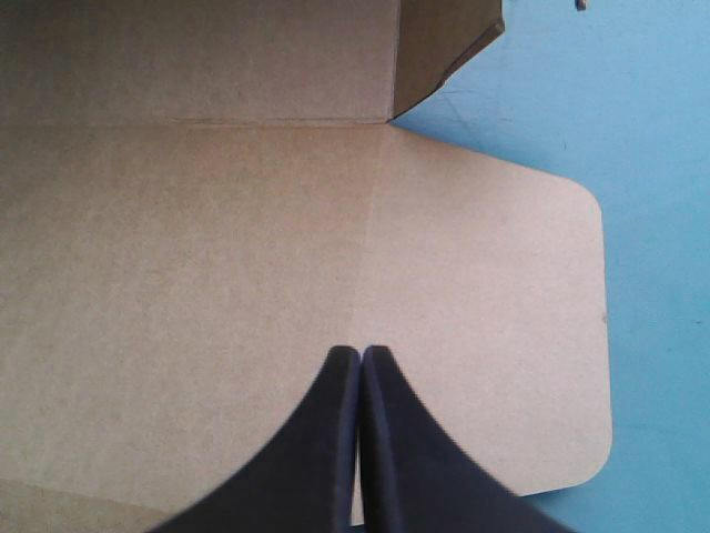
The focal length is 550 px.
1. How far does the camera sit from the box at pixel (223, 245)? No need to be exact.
Approximately 0.27 metres.
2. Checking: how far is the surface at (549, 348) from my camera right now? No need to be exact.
Somewhere near 0.24 metres.
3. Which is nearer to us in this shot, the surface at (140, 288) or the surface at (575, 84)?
Going with the surface at (140, 288).
